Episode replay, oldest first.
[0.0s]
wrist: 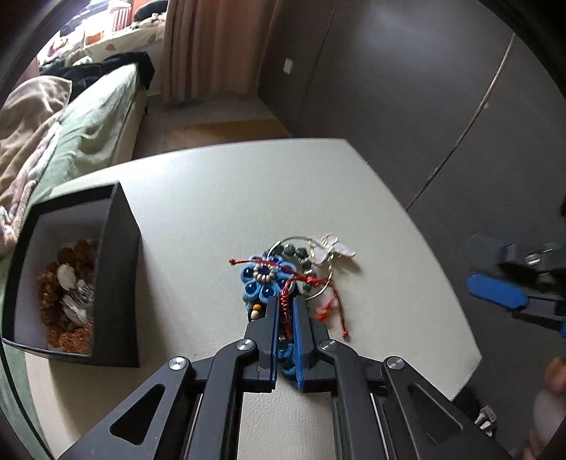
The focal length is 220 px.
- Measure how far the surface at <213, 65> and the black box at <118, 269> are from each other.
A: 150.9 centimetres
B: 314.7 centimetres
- A
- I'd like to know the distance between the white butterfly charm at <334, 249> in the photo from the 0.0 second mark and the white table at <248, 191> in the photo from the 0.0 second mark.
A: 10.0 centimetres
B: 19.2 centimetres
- A
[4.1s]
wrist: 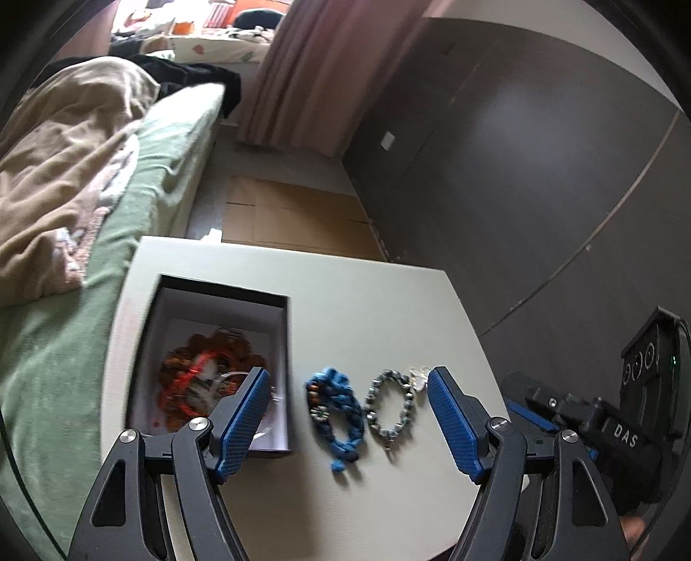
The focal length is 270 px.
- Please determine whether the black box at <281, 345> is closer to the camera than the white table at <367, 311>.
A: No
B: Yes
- B
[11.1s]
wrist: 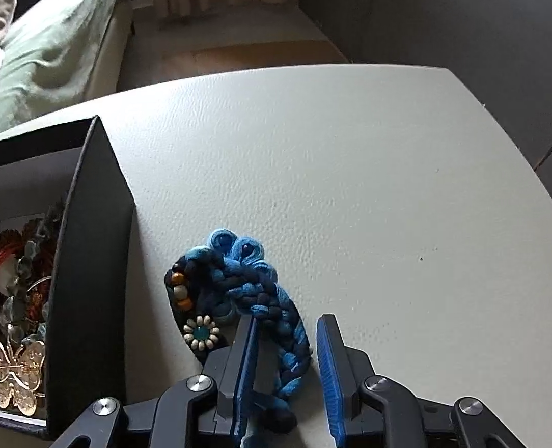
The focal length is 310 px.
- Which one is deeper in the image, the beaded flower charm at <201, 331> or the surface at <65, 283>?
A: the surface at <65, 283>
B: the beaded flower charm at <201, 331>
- B
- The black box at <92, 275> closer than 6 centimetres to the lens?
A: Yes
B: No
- B
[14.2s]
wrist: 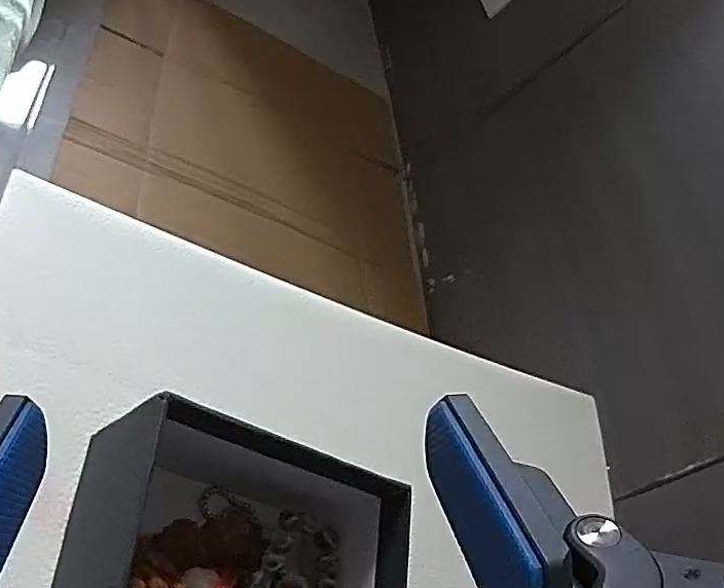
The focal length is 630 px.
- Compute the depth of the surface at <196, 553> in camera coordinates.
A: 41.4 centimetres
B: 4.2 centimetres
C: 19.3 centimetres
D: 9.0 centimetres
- C
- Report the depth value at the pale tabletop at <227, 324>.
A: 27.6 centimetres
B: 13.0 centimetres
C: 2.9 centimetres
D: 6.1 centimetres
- A
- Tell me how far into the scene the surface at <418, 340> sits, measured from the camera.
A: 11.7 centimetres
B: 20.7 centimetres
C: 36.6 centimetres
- C
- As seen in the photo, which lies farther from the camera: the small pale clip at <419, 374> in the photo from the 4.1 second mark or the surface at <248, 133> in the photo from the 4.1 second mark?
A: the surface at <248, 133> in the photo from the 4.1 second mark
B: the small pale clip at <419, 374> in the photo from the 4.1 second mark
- A
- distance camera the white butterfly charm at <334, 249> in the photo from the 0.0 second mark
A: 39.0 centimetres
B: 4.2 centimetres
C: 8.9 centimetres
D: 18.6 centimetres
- D
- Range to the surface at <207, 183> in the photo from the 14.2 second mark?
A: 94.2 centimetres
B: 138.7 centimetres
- A
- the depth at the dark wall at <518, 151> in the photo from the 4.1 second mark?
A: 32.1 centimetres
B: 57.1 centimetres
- B
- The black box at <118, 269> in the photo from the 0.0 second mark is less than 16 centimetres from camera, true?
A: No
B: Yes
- B
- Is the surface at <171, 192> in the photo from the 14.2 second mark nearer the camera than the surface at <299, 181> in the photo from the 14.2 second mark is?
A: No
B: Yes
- B
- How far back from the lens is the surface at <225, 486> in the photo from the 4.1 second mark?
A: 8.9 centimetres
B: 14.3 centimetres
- B
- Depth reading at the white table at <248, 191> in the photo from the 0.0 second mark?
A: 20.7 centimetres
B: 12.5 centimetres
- A
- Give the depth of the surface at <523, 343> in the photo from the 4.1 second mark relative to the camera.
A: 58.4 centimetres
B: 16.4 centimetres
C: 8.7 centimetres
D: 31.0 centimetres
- A
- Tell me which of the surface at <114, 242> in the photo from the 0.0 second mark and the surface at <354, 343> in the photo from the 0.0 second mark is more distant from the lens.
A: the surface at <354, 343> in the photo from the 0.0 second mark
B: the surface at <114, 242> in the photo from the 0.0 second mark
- A
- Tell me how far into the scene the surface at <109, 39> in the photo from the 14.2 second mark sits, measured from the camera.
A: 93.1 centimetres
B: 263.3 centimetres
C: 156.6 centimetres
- A
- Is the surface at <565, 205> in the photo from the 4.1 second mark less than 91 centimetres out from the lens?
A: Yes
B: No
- A
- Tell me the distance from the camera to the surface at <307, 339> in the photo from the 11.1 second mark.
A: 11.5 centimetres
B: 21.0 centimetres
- A
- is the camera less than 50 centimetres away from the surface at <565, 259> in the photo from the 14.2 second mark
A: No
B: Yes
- A
